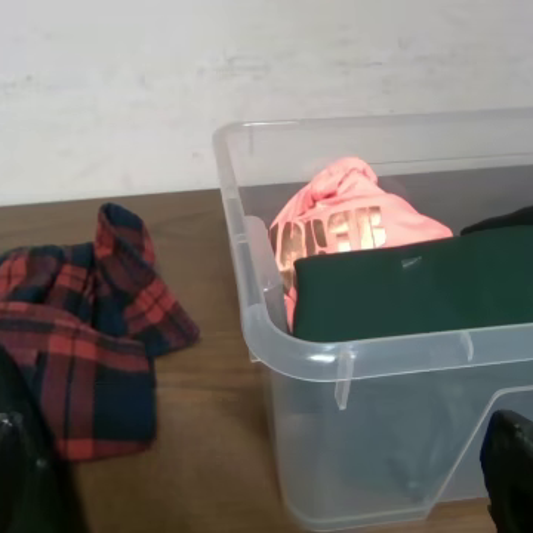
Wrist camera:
Input: The plaid cloth located at (73, 304) needs to end up where the dark garment located at (487, 279) is; how far left/right, up/down and forward/back should it go by the camera's axes? Use inches.
Output: right by 10.2 inches, up by 0.7 inches, back by 2.4 inches
Input: To land on the plaid cloth located at (73, 304), should the pink garment located at (339, 216) move up or down on screen?
Output: down
Input: To place the dark garment located at (487, 279) at the pink garment located at (339, 216), which direction across the image would it travel, left or right?
Output: left
